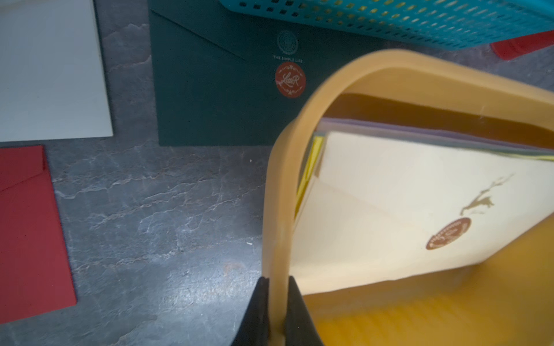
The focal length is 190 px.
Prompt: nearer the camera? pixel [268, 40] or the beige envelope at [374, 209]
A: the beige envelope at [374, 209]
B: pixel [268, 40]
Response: A

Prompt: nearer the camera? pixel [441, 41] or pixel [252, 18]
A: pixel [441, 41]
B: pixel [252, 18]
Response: B

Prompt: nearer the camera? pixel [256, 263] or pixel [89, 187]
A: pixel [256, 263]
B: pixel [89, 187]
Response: B

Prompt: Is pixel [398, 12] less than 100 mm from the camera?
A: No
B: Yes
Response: A

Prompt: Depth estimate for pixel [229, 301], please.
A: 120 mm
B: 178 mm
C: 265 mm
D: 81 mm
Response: B

